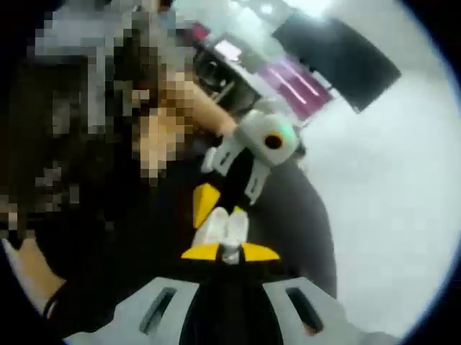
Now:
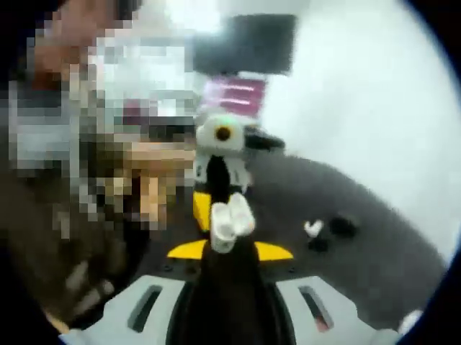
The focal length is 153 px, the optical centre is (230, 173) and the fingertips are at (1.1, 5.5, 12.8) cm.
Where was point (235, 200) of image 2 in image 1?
[238, 218]
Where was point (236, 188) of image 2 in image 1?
[246, 200]
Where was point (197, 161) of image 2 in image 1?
[229, 144]
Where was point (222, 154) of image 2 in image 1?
[256, 154]
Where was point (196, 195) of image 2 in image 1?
[206, 186]
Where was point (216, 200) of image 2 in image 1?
[222, 204]
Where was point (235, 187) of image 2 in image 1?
[246, 199]
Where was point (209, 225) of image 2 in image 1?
[202, 224]
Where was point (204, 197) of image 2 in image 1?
[213, 192]
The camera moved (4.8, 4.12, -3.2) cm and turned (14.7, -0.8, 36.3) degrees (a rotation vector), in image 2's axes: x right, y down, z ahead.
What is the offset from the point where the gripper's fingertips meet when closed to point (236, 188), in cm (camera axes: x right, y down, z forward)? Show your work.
Match in image 1: (246, 200)
Lens distortion: small
With the camera's turn undone = (246, 200) rotated by (-14.7, 0.8, -36.3) degrees = (276, 224)
Shift in x = 276 - 236 = 40 px
Pixels from centre = 276 - 230 = 46 px
Depth = (focal length * move right - pixels from centre * move ahead) / shift = (153 * 4.8 - 46 * (-3.2)) / 40 = (734.4 - (-147.2)) / 40 = 881.6 / 40 = 22.0 cm
Right of the camera = (x - centre x) * depth / focal length = (236 - 230) * 22.0 / 153 = 0.9 cm
Down from the camera = (y - centre y) * depth / focal length = (188 - 173) * 22.0 / 153 = 2.2 cm
Offset = (right, down, depth) - fingertips = (0.9, 2.2, 22.0) - (1.1, 5.5, 12.8) = (-0.2, -3.3, 9.2) cm
Would the fingertips close on that exact spot? no
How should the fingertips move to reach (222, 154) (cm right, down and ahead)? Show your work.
Match in image 1: (256, 154)
Lens distortion: small
With the camera's turn undone = (256, 154) rotated by (-14.7, 0.8, -36.3) degrees = (254, 179)
Shift in x = 254 - 222 = 32 px
Pixels from centre = 254 - 230 = 24 px
Depth = (focal length * move right - pixels from centre * move ahead) / shift = (153 * 4.8 - 24 * (-3.2)) / 32 = (734.4 - (-76.8)) / 32 = 811.2 / 32 = 25.4 cm
Right of the camera = (x - centre x) * depth / focal length = (222 - 230) * 25.4 / 153 = -1.3 cm
Down from the camera = (y - centre y) * depth / focal length = (154 - 173) * 25.4 / 153 = -3.2 cm
Offset = (right, down, depth) - fingertips = (-1.3, -3.2, 25.4) - (1.1, 5.5, 12.8) = (-2.4, -8.7, 12.6) cm
Would the fingertips close on that exact spot? no
